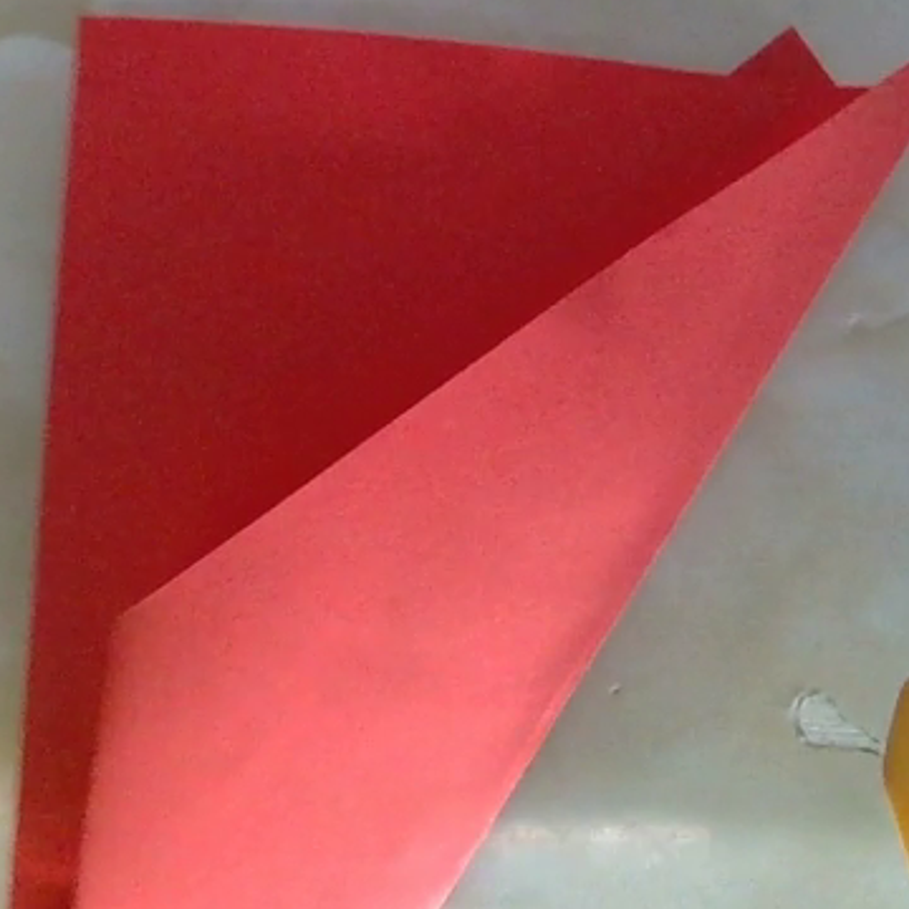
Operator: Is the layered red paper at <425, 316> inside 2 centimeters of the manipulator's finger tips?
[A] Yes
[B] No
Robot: B
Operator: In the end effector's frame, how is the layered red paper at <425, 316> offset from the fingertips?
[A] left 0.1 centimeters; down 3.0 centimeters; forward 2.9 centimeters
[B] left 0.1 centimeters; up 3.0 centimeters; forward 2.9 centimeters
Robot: B
